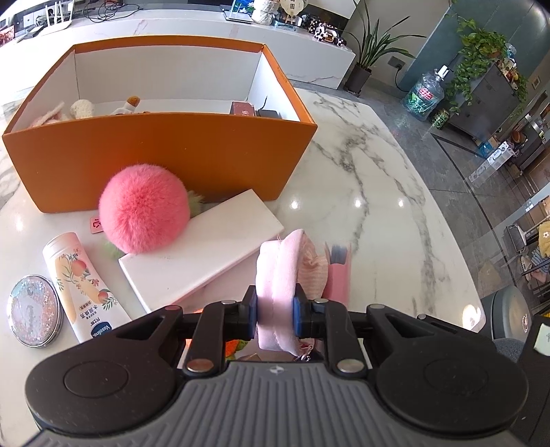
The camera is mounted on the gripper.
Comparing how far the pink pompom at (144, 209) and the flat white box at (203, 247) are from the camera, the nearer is the pink pompom.
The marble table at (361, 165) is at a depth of 0.42 m.
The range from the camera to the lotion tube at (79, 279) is 0.17 m.
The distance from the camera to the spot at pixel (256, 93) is 0.35 m.
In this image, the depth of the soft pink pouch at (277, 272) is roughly 0.14 m.
